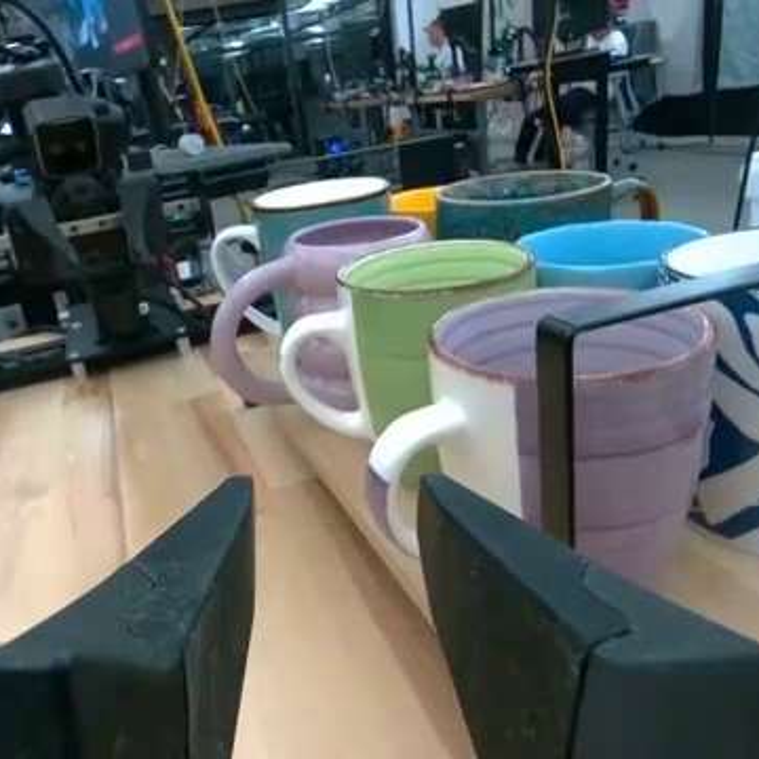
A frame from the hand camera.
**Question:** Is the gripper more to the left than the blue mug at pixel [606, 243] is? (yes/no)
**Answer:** yes

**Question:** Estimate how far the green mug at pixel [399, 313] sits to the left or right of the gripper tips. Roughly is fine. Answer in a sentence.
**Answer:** The left/right displacement of the green mug at pixel [399, 313] relative to the tool tip is 4 centimeters to the right.

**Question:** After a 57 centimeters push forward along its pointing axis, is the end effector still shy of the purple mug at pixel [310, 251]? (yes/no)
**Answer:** no

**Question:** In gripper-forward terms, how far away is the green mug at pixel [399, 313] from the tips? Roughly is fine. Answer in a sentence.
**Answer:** The along-axis distance from the fingertips to the green mug at pixel [399, 313] works out to 18 centimeters.

